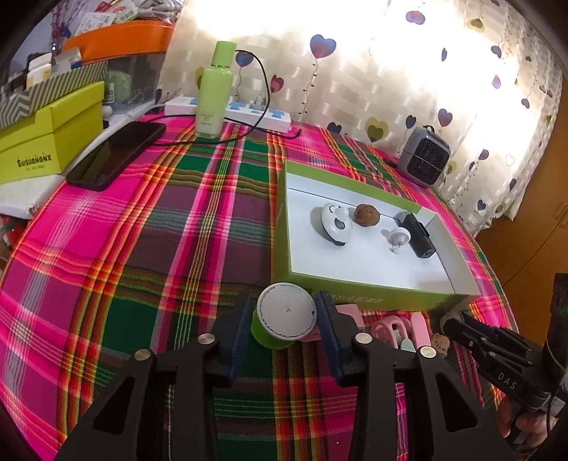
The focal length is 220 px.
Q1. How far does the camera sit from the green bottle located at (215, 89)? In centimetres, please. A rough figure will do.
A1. 24 centimetres, roughly.

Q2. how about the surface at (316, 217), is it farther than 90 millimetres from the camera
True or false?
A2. True

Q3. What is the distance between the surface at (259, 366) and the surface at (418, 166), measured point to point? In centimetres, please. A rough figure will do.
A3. 49 centimetres or so.

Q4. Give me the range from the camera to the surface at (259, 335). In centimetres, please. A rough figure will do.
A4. Roughly 12 centimetres.

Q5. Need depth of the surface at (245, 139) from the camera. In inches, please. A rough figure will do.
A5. Close to 12 inches.

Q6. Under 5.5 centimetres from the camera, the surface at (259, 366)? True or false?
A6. False

